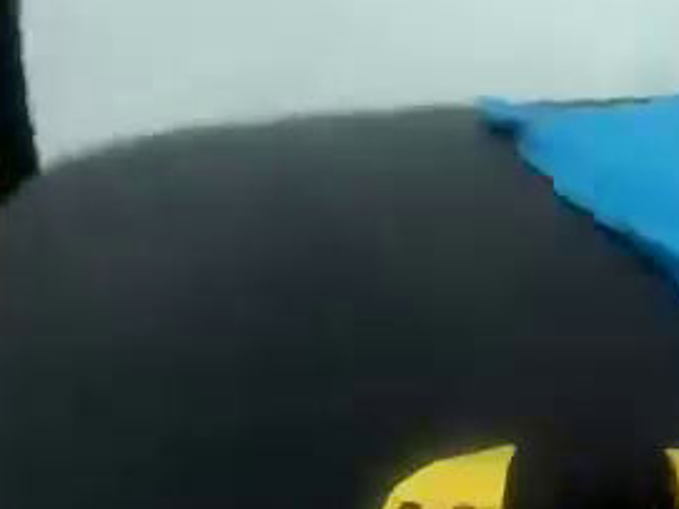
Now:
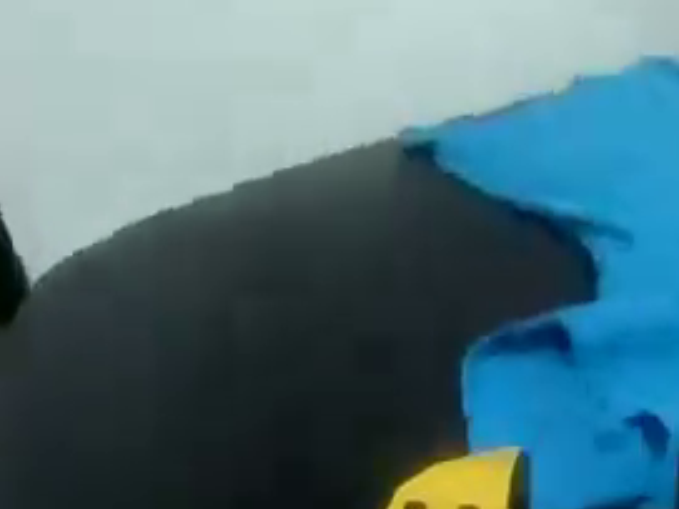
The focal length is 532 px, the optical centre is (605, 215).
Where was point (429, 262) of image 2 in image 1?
[482, 273]
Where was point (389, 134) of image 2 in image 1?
[467, 101]
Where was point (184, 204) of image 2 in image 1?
[219, 123]
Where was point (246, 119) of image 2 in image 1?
[312, 48]
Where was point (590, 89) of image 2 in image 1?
out of view
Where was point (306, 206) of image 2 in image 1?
[352, 161]
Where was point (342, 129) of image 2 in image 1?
[415, 83]
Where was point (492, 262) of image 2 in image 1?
[563, 294]
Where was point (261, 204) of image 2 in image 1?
[304, 145]
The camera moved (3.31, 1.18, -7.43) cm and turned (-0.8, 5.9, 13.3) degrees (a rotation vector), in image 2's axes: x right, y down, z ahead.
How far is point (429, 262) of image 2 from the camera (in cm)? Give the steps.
Same point in image 1: (482, 273)
Lens distortion: too large to triangulate
Depth ≈ 32.9 cm
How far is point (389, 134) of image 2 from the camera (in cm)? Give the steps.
Same point in image 1: (467, 101)
Lens distortion: too large to triangulate
Depth ≈ 65.7 cm
